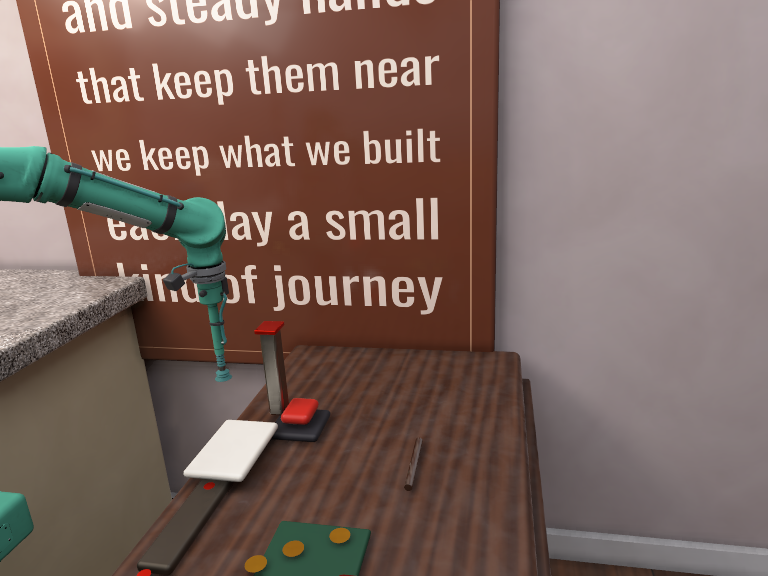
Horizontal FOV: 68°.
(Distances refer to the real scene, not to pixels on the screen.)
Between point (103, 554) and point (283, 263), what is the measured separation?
106.0 cm

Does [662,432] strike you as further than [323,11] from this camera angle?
Yes

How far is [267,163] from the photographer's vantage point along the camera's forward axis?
1.610m

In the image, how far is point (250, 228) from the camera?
5.526ft

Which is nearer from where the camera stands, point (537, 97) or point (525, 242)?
point (537, 97)

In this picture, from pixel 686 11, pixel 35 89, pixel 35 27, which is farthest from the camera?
pixel 35 89

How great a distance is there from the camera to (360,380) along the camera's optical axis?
1.538 metres

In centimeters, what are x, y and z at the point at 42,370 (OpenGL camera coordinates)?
(-90.6, -21.9, -149.8)

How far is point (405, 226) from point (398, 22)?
524 mm

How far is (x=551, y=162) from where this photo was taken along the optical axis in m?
1.534

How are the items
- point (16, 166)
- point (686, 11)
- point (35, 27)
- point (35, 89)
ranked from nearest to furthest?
1. point (16, 166)
2. point (686, 11)
3. point (35, 27)
4. point (35, 89)

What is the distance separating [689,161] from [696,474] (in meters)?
0.963

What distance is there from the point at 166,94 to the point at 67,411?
93.6 cm

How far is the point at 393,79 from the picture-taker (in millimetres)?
1471

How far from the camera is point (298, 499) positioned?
42.86 inches

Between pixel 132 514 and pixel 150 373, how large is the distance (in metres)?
0.470

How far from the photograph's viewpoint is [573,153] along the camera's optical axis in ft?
4.975

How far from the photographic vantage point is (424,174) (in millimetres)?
1535

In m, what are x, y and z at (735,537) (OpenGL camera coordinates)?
(1.115, -0.791, -1.791)

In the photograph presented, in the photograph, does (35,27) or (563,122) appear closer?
(563,122)

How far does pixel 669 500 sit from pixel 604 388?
44.6cm

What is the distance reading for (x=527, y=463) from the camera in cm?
117.3

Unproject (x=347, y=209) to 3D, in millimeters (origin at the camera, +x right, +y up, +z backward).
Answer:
(-104, 224, -1608)
